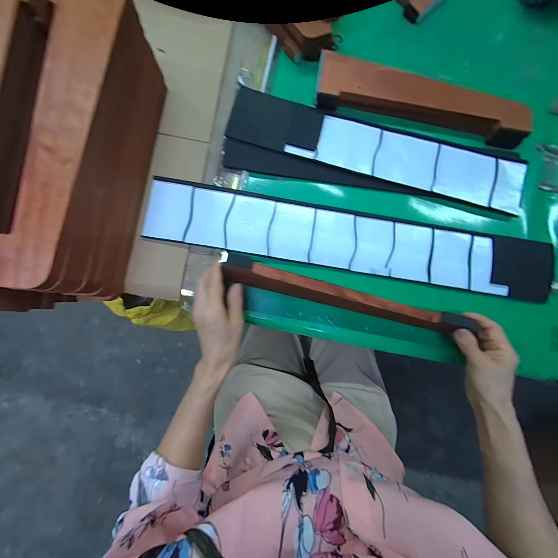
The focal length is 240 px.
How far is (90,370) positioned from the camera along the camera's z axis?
0.99 meters

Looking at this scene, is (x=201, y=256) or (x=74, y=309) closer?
(x=201, y=256)

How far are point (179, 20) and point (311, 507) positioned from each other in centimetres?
68.2

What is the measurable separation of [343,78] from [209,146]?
239 millimetres

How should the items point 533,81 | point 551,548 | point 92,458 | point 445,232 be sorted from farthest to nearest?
1. point 92,458
2. point 533,81
3. point 445,232
4. point 551,548

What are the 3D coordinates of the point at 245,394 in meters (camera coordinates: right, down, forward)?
(-0.064, 0.218, 0.452)

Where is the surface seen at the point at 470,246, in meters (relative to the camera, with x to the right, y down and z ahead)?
(0.308, -0.053, 0.386)

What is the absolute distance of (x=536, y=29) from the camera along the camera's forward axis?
438 millimetres

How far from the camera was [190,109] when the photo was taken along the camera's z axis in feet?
1.31

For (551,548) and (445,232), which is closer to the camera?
(551,548)

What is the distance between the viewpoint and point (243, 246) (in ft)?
1.21

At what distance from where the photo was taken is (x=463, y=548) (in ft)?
0.57

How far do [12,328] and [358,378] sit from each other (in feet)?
4.54

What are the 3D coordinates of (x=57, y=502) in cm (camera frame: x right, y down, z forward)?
(-86.5, 87.5, 93.9)

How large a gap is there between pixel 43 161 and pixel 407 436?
138.9 centimetres

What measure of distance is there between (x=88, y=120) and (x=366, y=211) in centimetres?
37.8

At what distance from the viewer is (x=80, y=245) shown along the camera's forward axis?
0.27 m

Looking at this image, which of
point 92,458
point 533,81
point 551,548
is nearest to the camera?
point 551,548

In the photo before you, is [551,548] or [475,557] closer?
[475,557]

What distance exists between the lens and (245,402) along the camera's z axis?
1.445ft

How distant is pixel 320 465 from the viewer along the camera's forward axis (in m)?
0.23

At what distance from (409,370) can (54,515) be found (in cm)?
150.8

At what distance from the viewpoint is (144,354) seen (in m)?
1.01
